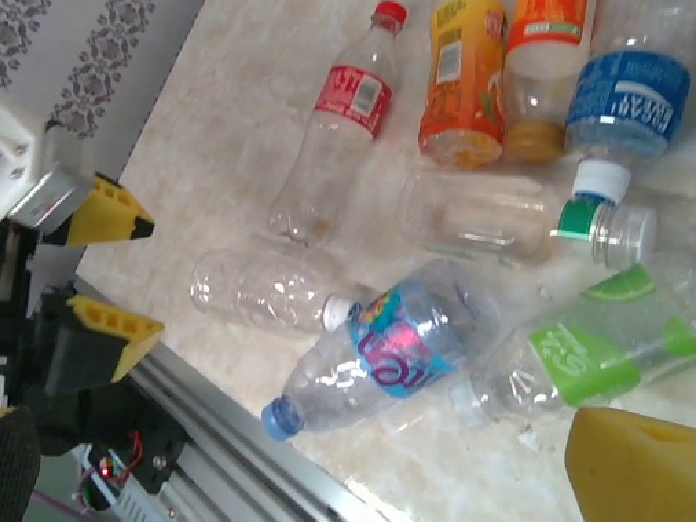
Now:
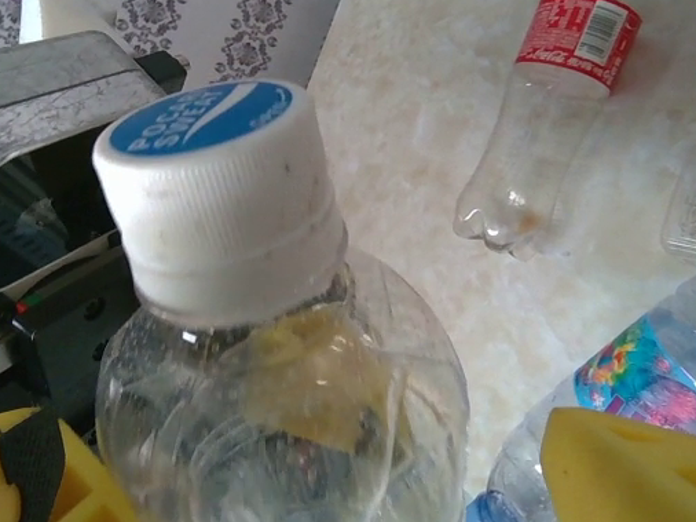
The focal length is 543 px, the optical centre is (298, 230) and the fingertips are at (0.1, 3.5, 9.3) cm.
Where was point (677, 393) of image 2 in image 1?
[404, 329]
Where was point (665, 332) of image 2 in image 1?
[406, 293]
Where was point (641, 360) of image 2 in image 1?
[390, 308]
